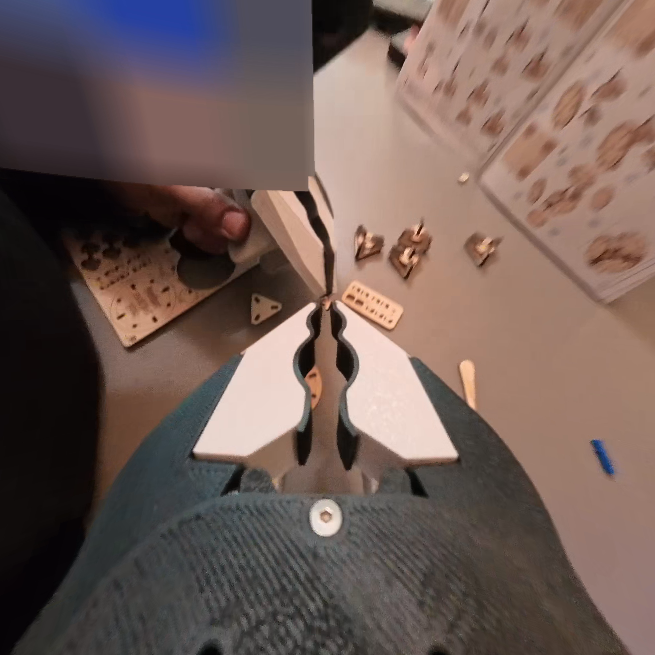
the point at (501,329) camera depth: 24.7 cm
the point at (109,558) distance from viewpoint: 4.8 cm
the point at (87,532) depth value: 17.8 cm
depth gap the point at (570,445) vs the point at (41,450): 5.3 cm
measured depth of the point at (213,384): 8.3 cm
the point at (149,312) ↔ the point at (41,450) distance: 11.2 cm
real distance the point at (213,384) to the point at (109,558): 4.2 cm
